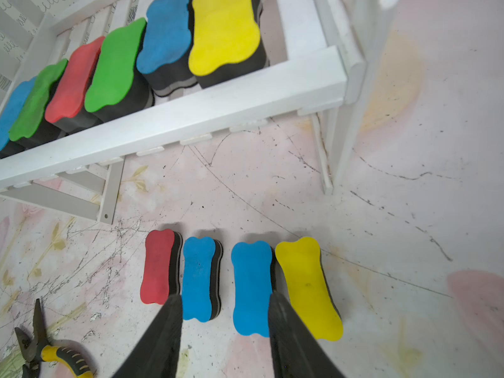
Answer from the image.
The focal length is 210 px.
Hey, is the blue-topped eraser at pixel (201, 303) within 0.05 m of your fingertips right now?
no
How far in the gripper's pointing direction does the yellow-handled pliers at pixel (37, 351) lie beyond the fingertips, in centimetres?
The yellow-handled pliers at pixel (37, 351): 8.1 cm.
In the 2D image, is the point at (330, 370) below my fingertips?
Yes.
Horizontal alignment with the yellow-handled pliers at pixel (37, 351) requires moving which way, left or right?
Should be left.
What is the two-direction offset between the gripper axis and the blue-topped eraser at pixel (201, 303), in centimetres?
It's 2.1 cm to the left and 9.3 cm down.
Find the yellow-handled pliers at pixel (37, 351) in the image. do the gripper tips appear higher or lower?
The gripper tips are higher in the image.
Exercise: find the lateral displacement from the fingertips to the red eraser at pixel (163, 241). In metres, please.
That's 0.067 m to the left.
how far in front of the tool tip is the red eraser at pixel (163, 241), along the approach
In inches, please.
4.8 in along the approach axis.
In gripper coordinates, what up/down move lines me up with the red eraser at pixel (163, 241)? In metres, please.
The gripper's vertical error to the red eraser at pixel (163, 241), expressed in its own frame, is 0.071 m down.
